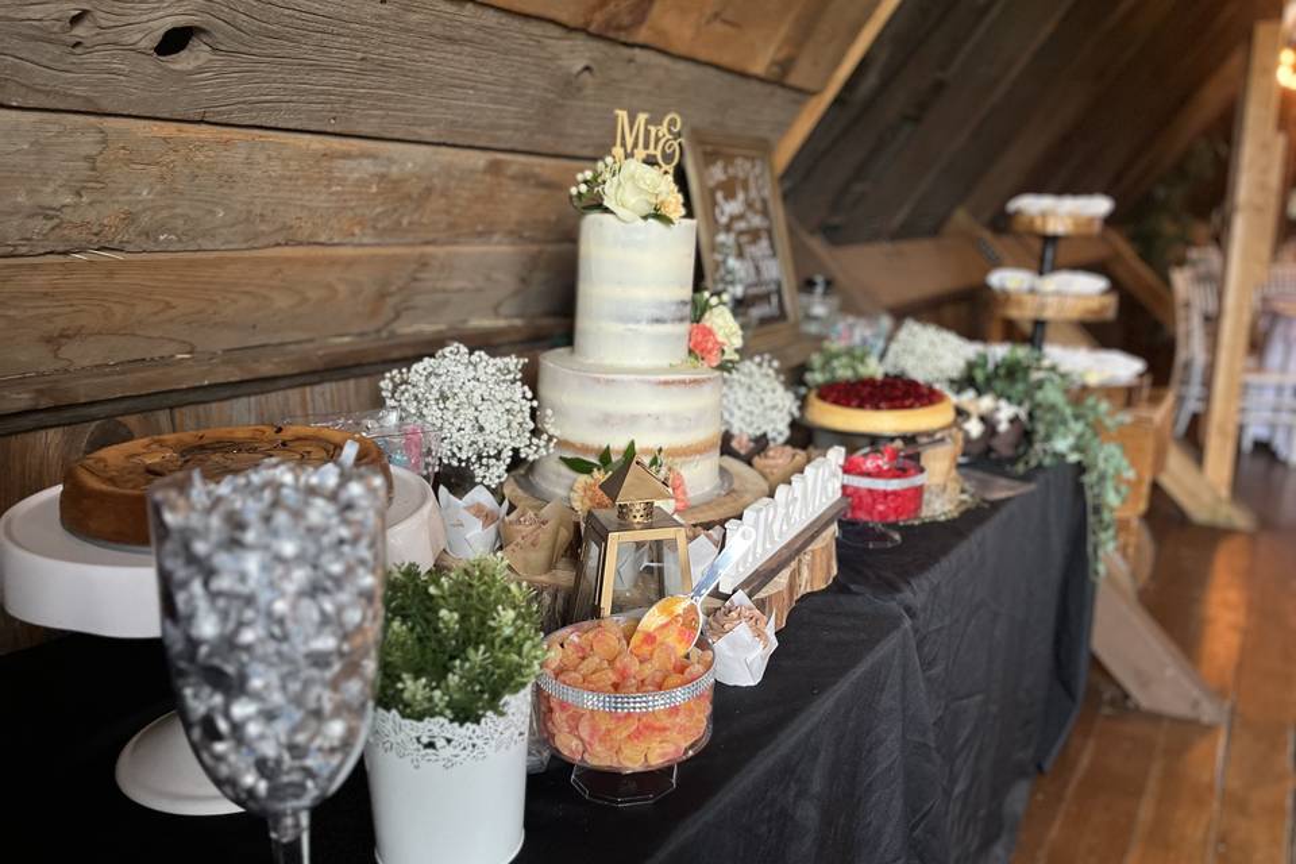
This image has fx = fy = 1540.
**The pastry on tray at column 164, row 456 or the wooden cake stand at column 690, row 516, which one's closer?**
The pastry on tray, by the look of it.

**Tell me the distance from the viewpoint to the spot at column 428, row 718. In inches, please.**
The spot at column 428, row 718 sits about 46 in away.

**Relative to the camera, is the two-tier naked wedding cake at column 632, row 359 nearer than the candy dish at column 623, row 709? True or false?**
False.

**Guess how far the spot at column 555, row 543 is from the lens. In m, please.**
Maybe 1.62 m.

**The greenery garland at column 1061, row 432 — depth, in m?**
Somewhere near 2.45 m.

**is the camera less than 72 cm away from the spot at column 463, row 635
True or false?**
False.

